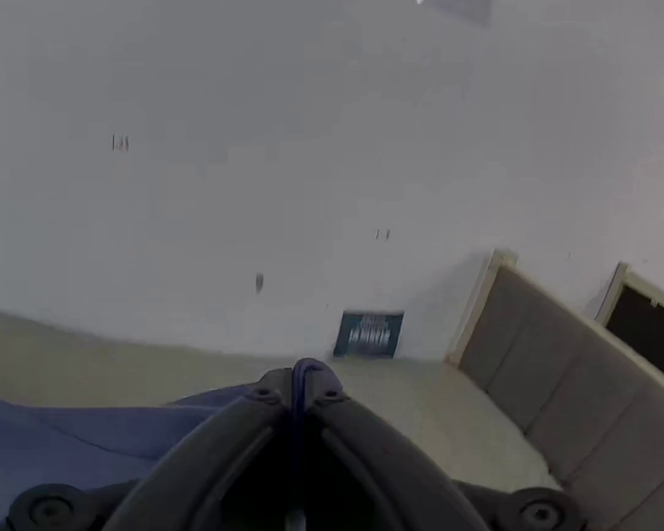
* **estimated 3D distance, the surface at x=401, y=61 to the surface at x=107, y=390:** 926 mm
* **estimated 3D distance, the surface at x=151, y=343 to the surface at x=569, y=379:** 932 mm
* **estimated 3D distance, the surface at x=511, y=228 to the surface at x=194, y=468:** 1011 mm
* **distance from camera to the surface at x=401, y=61:** 661 mm
* **the surface at x=151, y=343 range from camera:** 772 mm
* **more remote of the surface at x=70, y=10 and the surface at x=511, y=228:** the surface at x=511, y=228
